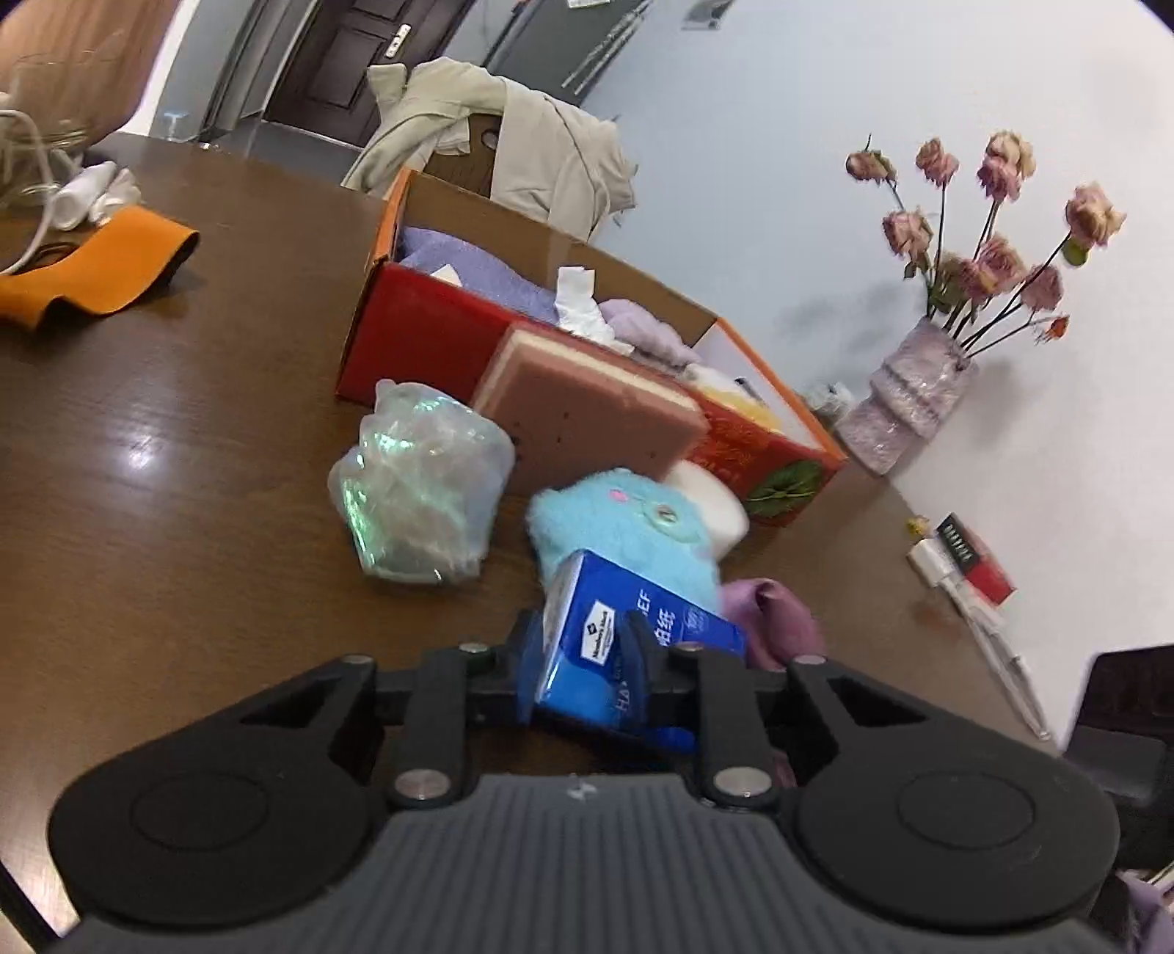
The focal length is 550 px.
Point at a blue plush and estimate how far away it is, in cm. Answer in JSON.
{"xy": [624, 528], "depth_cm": 22.4}
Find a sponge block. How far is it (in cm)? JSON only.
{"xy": [588, 410], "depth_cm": 23.3}
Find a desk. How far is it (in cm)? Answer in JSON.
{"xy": [147, 514], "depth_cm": 13.9}
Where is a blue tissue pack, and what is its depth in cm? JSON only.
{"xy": [568, 675], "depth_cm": 13.7}
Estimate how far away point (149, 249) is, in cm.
19.4
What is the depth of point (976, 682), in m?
0.426
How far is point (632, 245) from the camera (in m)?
1.654
